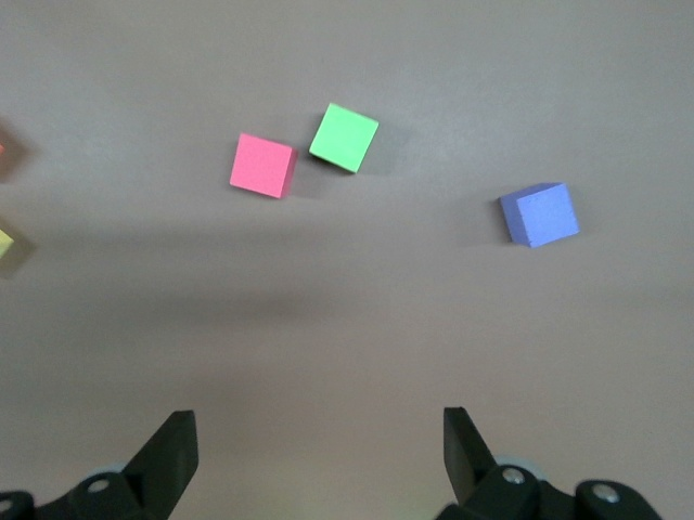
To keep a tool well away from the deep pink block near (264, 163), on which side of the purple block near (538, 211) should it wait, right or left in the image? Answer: Right.
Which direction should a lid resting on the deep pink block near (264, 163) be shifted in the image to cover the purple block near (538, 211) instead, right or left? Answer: Right.
